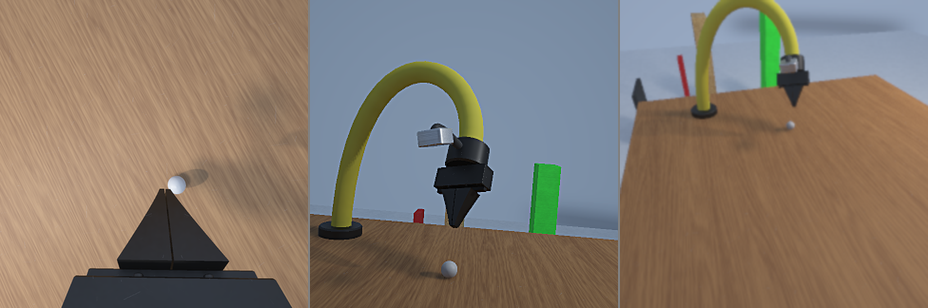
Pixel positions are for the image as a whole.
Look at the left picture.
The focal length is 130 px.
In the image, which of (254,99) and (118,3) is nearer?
(254,99)

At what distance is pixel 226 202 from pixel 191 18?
277mm

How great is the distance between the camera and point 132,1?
206mm

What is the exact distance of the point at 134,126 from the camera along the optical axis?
0.706 ft

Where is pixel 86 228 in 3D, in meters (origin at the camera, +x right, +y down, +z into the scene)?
(-0.126, 0.139, 0.242)

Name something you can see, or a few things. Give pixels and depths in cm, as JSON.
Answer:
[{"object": "ball", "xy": [176, 184], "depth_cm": 18.1}]

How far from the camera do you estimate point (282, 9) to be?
171 mm

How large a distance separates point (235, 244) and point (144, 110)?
0.809 ft

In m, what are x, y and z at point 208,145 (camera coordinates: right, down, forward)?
(0.081, -0.013, 0.195)

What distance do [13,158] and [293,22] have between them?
512mm

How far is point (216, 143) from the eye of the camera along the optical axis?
19.3 cm

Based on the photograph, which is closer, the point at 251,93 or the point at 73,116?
the point at 251,93

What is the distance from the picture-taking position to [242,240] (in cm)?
19.3

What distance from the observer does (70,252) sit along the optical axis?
0.251m

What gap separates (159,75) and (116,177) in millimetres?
181

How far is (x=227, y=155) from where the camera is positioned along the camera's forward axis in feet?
0.627

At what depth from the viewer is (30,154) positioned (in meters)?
0.258

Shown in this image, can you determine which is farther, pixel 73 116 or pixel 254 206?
pixel 73 116
